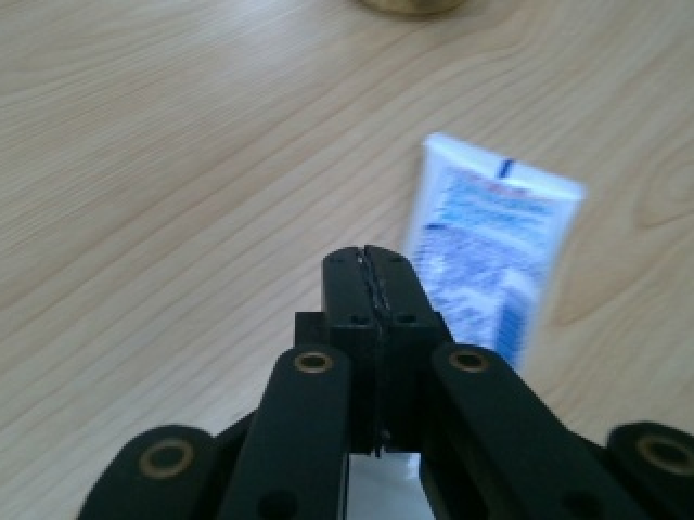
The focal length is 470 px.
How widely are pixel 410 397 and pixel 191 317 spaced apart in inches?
4.06

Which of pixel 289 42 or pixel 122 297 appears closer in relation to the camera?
pixel 122 297

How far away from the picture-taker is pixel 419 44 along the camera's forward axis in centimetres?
22.3

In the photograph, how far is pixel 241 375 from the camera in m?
0.15

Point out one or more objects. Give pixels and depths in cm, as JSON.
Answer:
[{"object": "tube", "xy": [486, 254], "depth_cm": 14.8}]

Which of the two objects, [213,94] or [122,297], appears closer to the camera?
[122,297]

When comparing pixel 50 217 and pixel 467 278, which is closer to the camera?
pixel 467 278

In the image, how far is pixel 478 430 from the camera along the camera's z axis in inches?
2.30

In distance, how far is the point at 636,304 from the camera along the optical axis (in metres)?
0.17

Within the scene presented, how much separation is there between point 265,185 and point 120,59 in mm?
98

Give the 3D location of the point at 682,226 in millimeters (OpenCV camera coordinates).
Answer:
(128, -13, 189)

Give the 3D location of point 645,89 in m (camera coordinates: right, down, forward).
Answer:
(0.133, -0.076, 0.219)

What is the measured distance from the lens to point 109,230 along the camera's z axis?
17.1cm

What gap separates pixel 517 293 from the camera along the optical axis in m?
0.14

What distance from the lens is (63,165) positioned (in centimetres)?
18.2

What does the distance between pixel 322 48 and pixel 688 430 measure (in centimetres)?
20.3

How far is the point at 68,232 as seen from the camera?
6.66 inches

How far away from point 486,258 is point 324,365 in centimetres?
9.0
